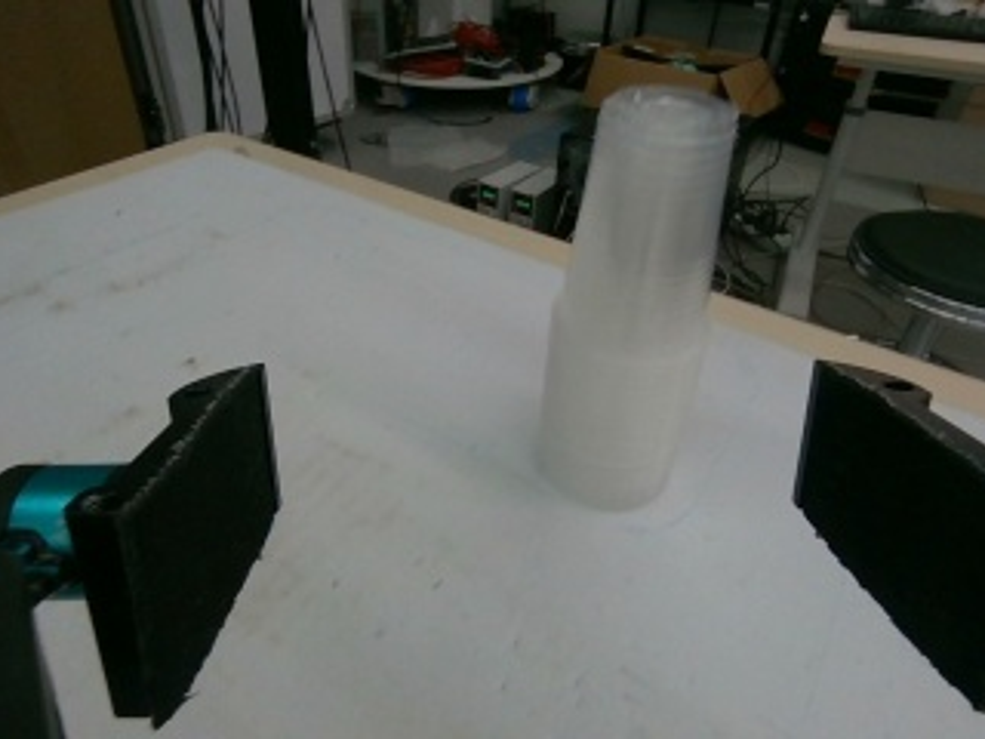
- physical length of the tall column: 18.8 centimeters
- viewer distance to the tall column: 26.3 centimeters
- the tall column breadth: 5.9 centimeters
